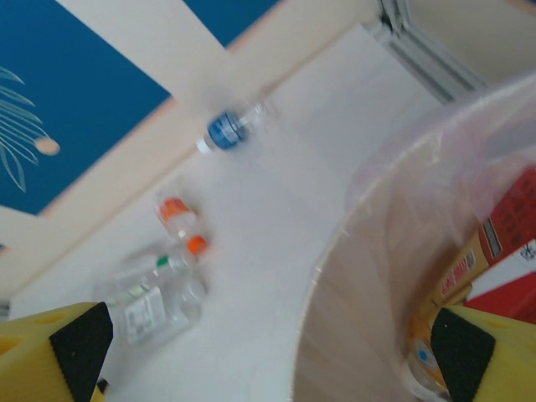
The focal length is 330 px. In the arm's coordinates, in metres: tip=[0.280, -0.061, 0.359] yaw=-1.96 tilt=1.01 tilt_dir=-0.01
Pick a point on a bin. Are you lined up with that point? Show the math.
Bin: at (423, 193)
Spot straight below the gripper: (373, 335)
Error right in the picture ≈ 0.041 m
Error up in the picture ≈ 0.066 m
Picture right, in the arm's axes = (cos(yaw), sin(yaw)) = (cos(-1.96), sin(-1.96)) = (-0.379, -0.925)
Picture up, in the arm's axes = (-sin(yaw), cos(yaw)) = (0.925, -0.379)
Move = error right · picture right + error up · picture up = 0.041 · (-0.379, -0.925) + 0.066 · (0.925, -0.379) = (0.046, -0.063) m
Target = tip + move = (0.280, -0.061) + (0.046, -0.063) = (0.326, -0.124) m
Distance to move = √(0.046² + (-0.063)²) = 0.078 m
Lined up (within 0.02 m)? 0.078 ≥ 0.02, so no
